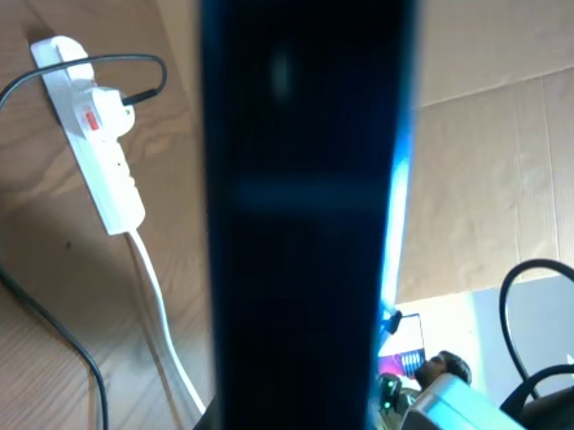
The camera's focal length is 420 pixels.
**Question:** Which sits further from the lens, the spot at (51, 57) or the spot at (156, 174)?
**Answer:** spot at (156, 174)

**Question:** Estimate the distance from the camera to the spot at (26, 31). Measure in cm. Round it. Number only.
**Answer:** 41

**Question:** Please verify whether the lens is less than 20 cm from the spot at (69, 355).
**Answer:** no

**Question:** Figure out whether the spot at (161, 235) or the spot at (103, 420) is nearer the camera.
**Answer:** spot at (103, 420)

